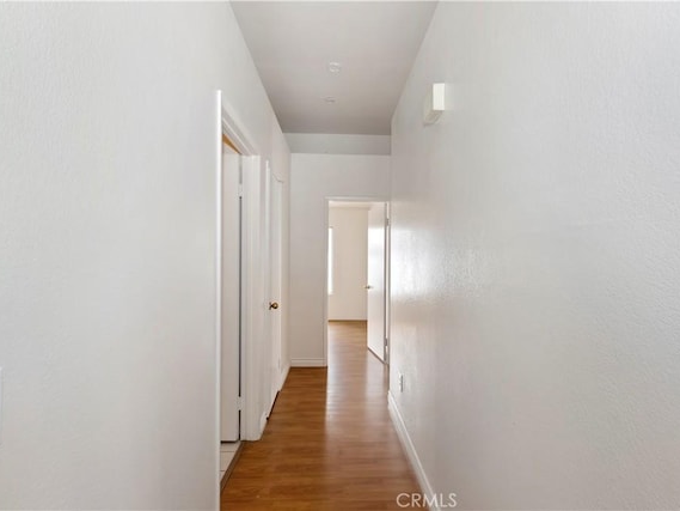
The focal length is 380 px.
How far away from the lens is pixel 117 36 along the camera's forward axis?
0.95 meters

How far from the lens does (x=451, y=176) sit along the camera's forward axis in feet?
5.62

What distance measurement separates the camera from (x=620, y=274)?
70cm

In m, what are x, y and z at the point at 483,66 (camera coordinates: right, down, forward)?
(0.51, -0.67, 1.34)

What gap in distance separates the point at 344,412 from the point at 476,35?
2897 millimetres

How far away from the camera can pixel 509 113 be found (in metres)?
1.14

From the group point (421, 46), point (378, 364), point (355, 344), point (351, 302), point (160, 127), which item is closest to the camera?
point (160, 127)

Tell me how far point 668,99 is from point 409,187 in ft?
6.94

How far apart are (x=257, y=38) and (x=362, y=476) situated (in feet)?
9.10

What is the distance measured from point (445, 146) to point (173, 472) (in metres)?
1.71

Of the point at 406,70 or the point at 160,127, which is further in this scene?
the point at 406,70

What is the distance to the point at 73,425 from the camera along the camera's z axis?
82cm

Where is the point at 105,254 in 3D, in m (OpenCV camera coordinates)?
(-0.55, 0.00, 0.91)

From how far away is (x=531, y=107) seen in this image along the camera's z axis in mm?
1024

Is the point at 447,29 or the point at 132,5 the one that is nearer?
the point at 132,5

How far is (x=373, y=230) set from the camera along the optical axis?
5447mm

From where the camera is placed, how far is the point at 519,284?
110 centimetres

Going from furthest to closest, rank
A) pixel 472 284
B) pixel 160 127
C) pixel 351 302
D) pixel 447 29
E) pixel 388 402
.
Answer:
pixel 351 302 > pixel 388 402 > pixel 447 29 > pixel 472 284 > pixel 160 127

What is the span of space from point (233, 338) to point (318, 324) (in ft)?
6.51

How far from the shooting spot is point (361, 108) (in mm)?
3691

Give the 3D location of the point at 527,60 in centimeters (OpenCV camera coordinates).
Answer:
(51, -53, 104)

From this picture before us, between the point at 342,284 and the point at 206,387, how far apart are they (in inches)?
254

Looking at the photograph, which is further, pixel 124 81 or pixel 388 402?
pixel 388 402
